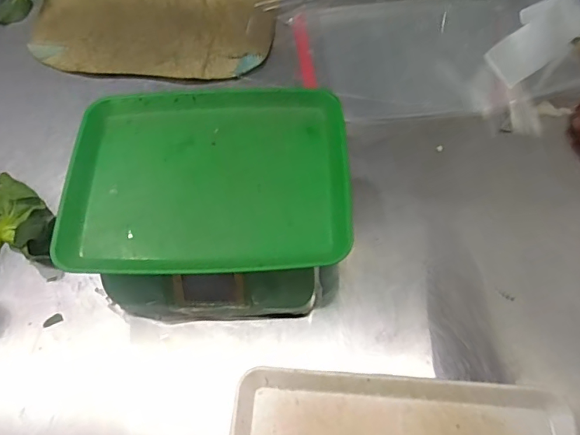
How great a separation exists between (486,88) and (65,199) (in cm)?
58.2

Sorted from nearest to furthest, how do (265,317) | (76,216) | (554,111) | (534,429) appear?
1. (534,429)
2. (76,216)
3. (265,317)
4. (554,111)

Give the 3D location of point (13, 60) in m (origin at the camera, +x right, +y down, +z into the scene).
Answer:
(-0.430, -0.244, 0.718)

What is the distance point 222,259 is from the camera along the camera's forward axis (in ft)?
1.540

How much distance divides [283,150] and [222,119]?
3.28 inches

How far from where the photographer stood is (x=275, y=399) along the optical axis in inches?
15.79

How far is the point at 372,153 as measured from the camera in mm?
618

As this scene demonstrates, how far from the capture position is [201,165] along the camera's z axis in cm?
51.5

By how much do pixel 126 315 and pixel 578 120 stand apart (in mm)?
618

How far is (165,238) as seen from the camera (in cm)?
47.8

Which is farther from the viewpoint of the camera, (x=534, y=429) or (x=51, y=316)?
(x=51, y=316)

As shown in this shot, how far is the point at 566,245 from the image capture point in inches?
21.82

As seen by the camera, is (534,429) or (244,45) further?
(244,45)

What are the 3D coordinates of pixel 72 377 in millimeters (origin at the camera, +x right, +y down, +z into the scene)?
(-237, 174, 503)

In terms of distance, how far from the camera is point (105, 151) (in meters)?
0.507

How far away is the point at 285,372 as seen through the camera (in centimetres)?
40.6

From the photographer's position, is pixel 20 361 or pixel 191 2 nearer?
pixel 20 361

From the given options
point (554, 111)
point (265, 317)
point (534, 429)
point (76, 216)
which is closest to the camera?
point (534, 429)

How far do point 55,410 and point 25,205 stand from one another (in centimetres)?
25.6

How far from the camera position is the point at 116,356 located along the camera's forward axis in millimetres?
512

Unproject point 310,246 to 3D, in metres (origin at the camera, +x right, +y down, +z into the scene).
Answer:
(0.020, 0.029, 0.457)

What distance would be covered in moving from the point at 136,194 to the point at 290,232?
0.171m

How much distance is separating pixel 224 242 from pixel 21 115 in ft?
1.381
